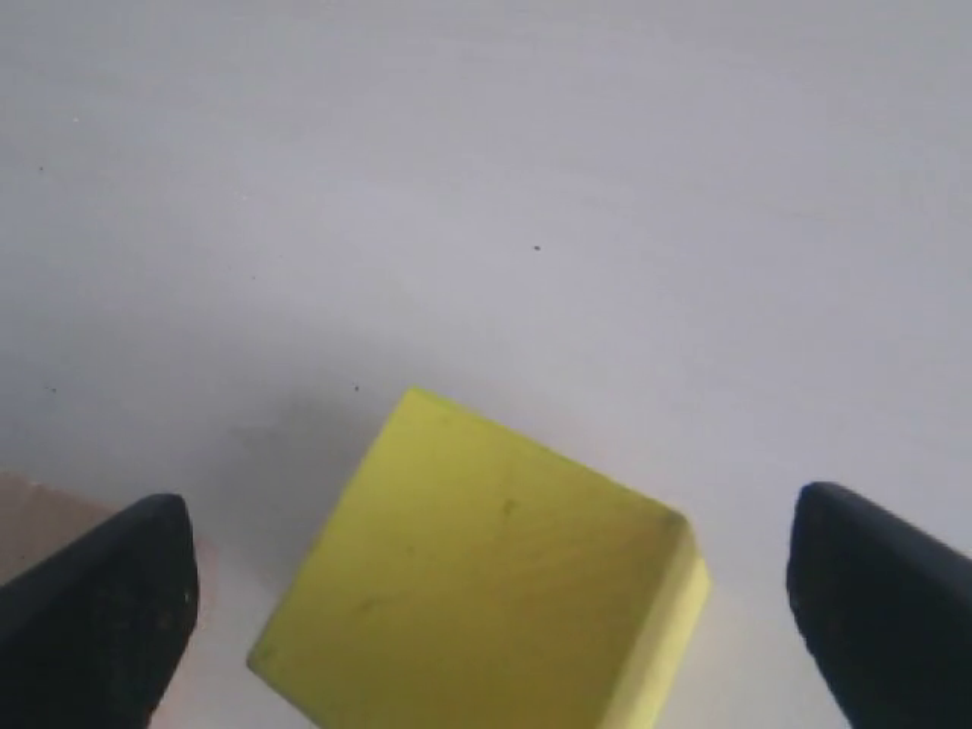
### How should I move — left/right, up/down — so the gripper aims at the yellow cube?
left 0.2 cm / down 0.9 cm

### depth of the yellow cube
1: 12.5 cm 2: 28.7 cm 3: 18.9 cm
1: 12.5 cm

